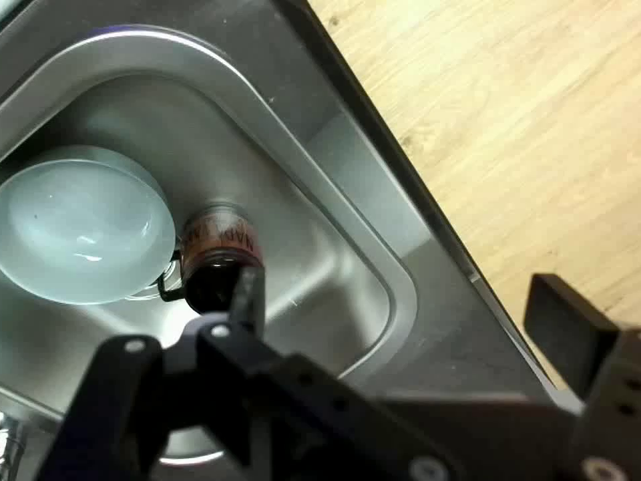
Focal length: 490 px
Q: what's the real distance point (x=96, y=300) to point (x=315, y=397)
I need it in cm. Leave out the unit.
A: 51.9
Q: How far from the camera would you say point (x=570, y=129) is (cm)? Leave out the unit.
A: 47.8
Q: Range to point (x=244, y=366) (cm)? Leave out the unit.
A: 10.0
